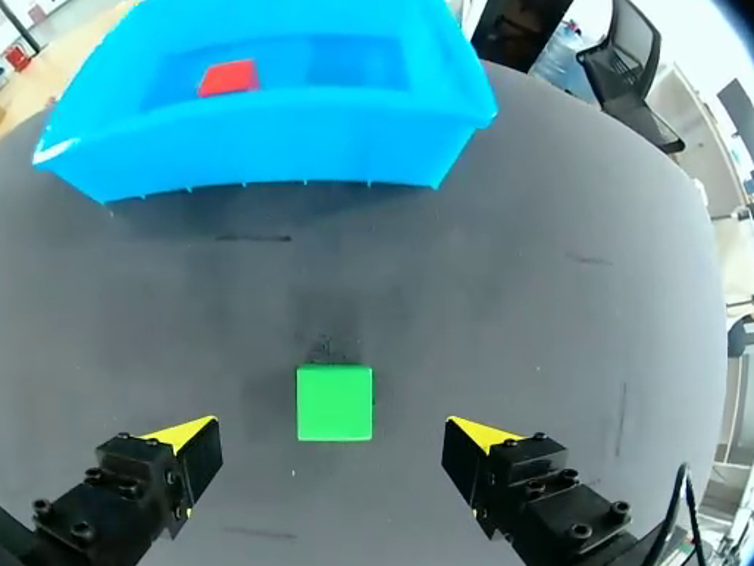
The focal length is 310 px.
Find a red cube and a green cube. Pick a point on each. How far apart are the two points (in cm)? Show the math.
Red cube: at (228, 77), depth: about 13.0 cm
Green cube: at (335, 405), depth: about 11.6 cm
Offset across the image: about 18.1 cm
Depth offset = 13.0 - 11.6 = 1.4 cm
Distance = sqrt(offset across the image^2 + depth offset^2) = sqrt(18.1^2 + 1.4^2) = 18.2 cm
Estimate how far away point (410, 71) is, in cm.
16.2
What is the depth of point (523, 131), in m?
0.169
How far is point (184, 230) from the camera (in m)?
0.150
